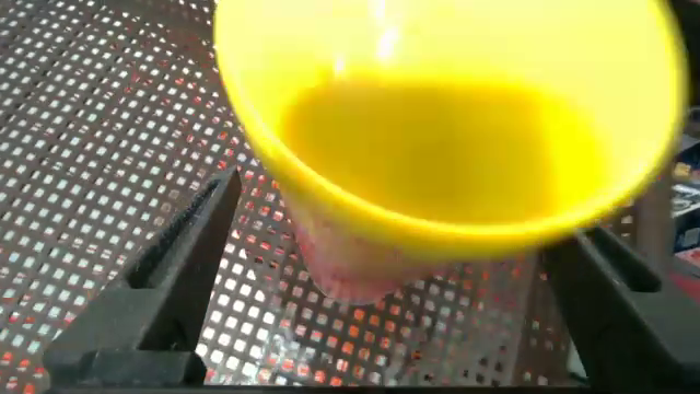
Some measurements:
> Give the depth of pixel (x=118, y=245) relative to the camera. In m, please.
0.254 m
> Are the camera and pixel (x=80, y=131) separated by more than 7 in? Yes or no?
yes
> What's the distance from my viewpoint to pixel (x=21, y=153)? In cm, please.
27.7 cm
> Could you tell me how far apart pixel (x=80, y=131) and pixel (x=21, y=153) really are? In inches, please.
1.9 in
